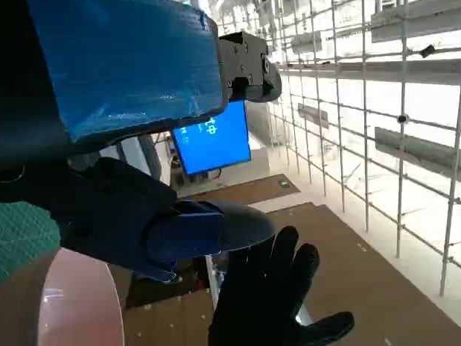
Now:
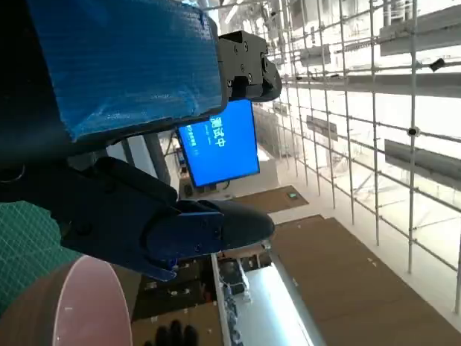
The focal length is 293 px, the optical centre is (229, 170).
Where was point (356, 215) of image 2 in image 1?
[346, 202]
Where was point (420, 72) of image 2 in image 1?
[410, 59]
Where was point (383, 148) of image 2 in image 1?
[373, 136]
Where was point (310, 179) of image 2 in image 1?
[302, 167]
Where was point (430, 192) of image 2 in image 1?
[418, 178]
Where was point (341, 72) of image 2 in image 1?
[332, 59]
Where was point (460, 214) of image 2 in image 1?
[447, 199]
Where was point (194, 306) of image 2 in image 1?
[187, 293]
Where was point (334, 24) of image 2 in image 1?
[326, 11]
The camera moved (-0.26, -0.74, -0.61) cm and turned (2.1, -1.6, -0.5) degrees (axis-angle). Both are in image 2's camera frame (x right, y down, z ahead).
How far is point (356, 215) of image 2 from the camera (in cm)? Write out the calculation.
Match in image 1: (346, 202)
Lens distortion: small
Corrected for the turn = (346, 202) rotated by (-2.1, 1.6, 0.5) degrees = (356, 214)
Disparity in y = 214 − 215 = -1 px, too small to triangulate
Depth by eye ≈ 373.3 cm
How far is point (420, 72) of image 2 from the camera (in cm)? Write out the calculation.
Match in image 1: (410, 59)
Lens distortion: small
Corrected for the turn = (410, 59) rotated by (-2.1, 1.6, 0.5) degrees = (420, 71)
Disparity in y = 71 − 72 = -1 px, too small to triangulate
Depth by eye ≈ 252.2 cm
